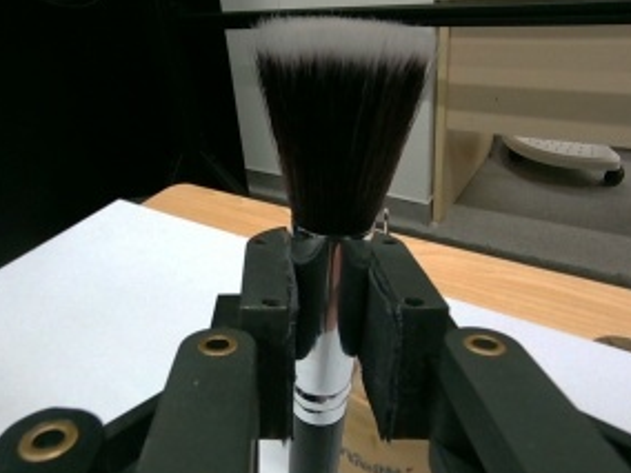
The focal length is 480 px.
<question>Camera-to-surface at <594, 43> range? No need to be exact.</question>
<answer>The surface at <594, 43> is at a depth of 1.2 m.</answer>
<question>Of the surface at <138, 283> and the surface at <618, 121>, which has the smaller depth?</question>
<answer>Of the two, the surface at <138, 283> and the surface at <618, 121>, the one nearest the camera is the surface at <138, 283>.</answer>
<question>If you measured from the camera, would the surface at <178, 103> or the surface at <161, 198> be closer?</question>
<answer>Between the surface at <178, 103> and the surface at <161, 198>, the lens is nearest to the surface at <161, 198>.</answer>
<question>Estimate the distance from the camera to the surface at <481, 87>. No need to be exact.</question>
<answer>From the lens, the surface at <481, 87> is about 1.4 m away.</answer>
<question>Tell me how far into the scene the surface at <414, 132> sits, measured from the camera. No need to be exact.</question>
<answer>The camera is separated from the surface at <414, 132> by 1.5 m.</answer>
